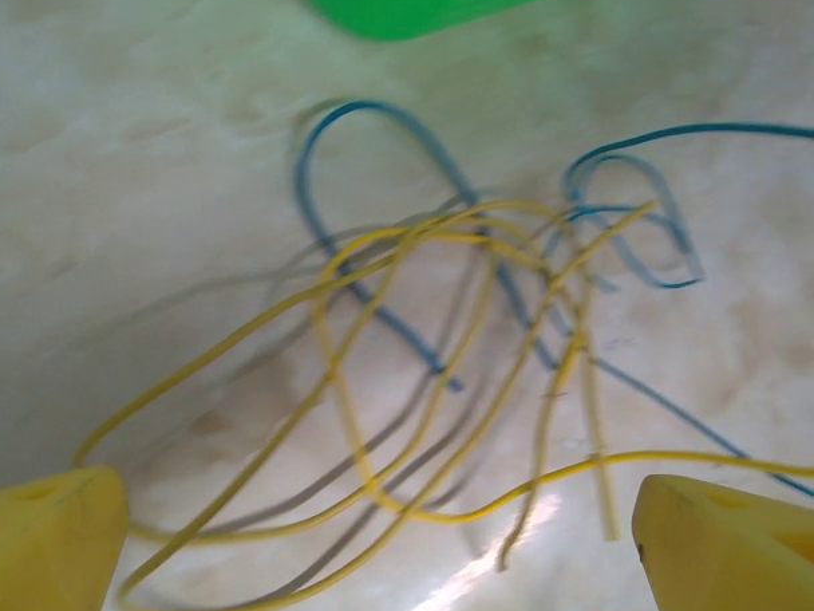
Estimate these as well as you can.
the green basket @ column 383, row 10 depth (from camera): 19.7 cm.
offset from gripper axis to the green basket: Right 0.1 cm, up 8.6 cm.
